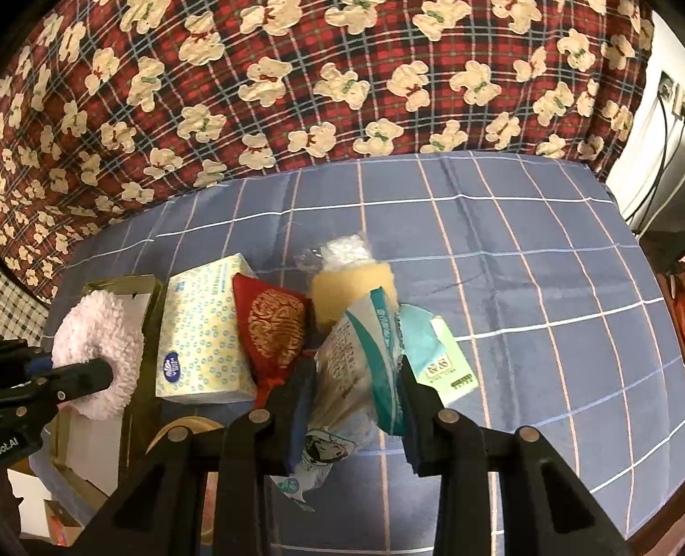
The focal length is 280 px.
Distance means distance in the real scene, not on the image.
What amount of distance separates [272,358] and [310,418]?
0.358 ft

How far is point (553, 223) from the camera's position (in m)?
0.28

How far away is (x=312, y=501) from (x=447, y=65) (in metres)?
0.50

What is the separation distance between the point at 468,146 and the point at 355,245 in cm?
28.0

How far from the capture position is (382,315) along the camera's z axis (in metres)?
0.11

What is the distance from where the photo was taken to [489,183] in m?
0.33

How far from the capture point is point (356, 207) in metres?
0.34

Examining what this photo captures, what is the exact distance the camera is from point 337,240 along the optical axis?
0.28 meters

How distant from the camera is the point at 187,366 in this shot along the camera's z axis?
0.19m

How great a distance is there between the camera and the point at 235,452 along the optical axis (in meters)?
0.06

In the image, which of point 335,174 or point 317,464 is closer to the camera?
point 317,464

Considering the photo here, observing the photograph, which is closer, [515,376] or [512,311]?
[515,376]

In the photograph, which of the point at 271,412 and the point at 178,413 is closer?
the point at 271,412

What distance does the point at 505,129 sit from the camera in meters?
0.33

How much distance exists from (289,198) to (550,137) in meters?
0.45

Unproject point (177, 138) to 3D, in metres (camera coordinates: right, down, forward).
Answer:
(-0.244, -0.208, 0.315)

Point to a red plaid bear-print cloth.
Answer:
[303, 73]

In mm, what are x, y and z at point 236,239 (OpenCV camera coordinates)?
(-137, -51, 339)
